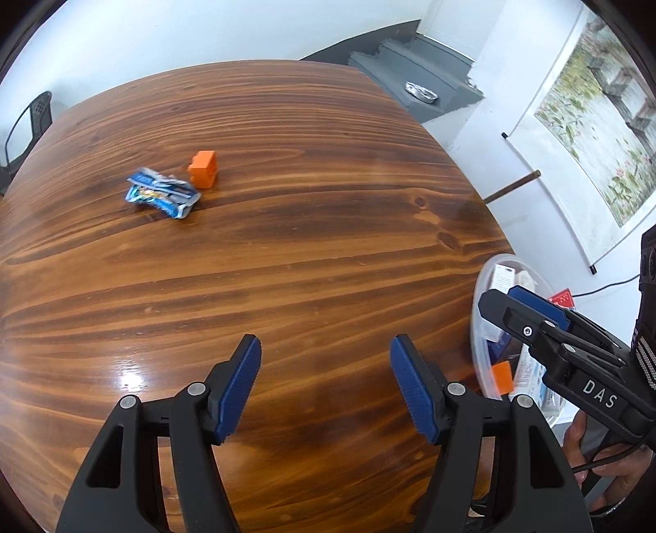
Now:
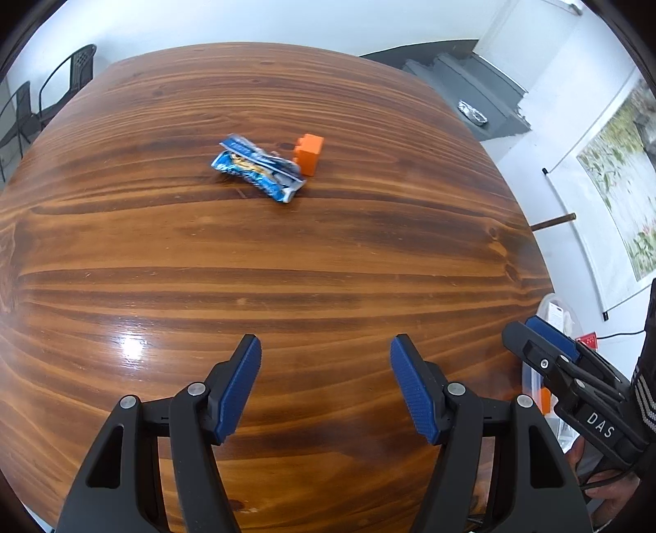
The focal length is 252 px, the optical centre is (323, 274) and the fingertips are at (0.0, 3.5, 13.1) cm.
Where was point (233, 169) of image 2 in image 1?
[140, 199]
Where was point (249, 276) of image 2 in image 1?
[153, 288]
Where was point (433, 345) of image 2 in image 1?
[335, 330]
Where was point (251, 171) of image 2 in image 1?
[152, 198]
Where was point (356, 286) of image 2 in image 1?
[245, 281]
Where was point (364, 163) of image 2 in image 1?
[267, 163]
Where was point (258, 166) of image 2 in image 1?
[156, 192]
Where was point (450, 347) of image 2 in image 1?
[358, 330]
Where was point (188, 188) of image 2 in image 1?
[112, 222]
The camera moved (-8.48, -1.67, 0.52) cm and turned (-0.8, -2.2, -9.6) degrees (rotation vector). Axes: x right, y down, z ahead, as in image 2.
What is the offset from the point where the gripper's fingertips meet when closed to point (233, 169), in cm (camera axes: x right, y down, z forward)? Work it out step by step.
Match in image 1: (140, 199)
Lens distortion: too large to triangulate
Depth by eye ≈ 20.1 cm
Right of the camera ≈ -8.0 cm
Down from the camera ≈ -9.3 cm
Offset = (right, down, depth) − fingertips = (-8.0, -9.3, 20.1) − (0.0, 3.5, 13.1) = (-8.0, -12.8, 7.0) cm
Between the fingers? no
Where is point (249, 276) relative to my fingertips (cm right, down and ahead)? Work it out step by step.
Match in image 1: (153, 288)
Lens distortion: too large to triangulate
Depth by eye ≈ 18.4 cm
Right of the camera ≈ -5.6 cm
Down from the camera ≈ 0.2 cm
Offset = (right, down, depth) − fingertips = (-5.6, 0.2, 18.4) − (0.0, 3.5, 13.1) = (-5.6, -3.3, 5.3) cm
Between the fingers? no
